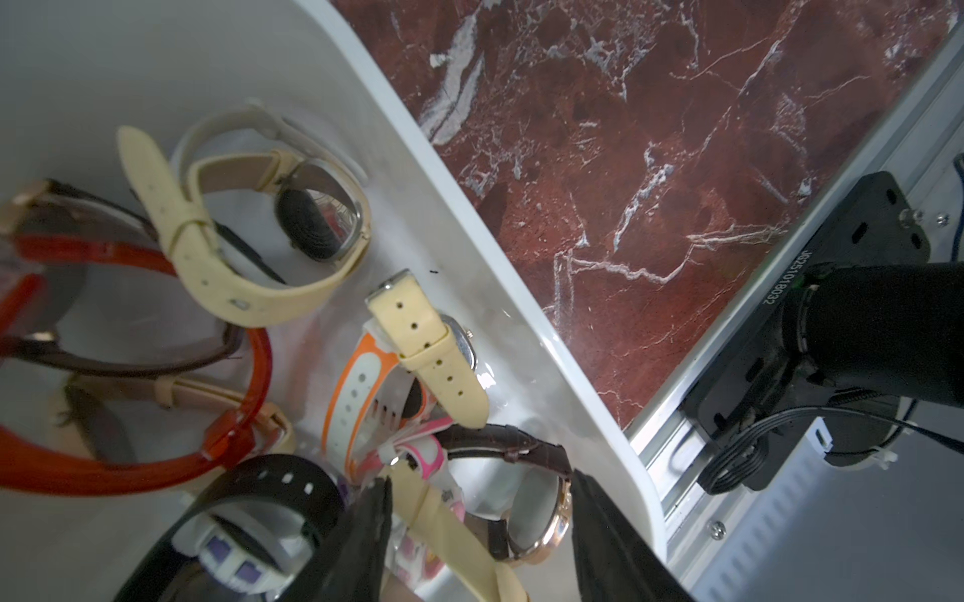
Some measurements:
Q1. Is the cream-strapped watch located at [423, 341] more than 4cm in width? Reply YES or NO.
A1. NO

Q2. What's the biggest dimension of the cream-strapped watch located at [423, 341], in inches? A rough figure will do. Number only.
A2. 2

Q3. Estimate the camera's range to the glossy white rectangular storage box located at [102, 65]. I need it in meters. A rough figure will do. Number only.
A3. 0.10

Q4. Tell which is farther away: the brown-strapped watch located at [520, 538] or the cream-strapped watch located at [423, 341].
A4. brown-strapped watch

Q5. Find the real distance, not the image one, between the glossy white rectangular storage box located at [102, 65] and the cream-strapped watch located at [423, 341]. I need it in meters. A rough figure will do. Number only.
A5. 0.13

